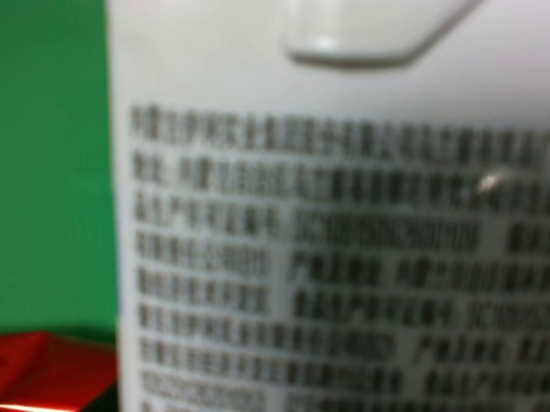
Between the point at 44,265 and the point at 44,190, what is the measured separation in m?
0.043

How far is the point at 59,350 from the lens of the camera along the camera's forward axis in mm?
225

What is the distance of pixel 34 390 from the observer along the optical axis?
0.205 m

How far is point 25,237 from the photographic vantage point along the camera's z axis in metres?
0.285

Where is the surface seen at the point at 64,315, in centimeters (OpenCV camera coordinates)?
(-11.0, 5.4, 26.8)

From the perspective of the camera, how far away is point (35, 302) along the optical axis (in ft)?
0.889

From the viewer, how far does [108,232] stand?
289 mm

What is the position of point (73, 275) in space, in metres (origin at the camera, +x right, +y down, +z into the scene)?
(-0.109, 0.036, 0.279)

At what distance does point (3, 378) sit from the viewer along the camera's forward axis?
0.206 meters

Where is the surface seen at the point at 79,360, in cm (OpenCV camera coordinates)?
(-8.3, 6.3, 21.9)

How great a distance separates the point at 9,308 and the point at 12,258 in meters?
0.028

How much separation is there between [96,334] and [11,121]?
137mm

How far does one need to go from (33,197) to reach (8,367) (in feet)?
0.367

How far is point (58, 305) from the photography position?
270 mm

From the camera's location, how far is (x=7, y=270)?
0.279m

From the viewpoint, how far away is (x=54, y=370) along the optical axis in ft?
0.700
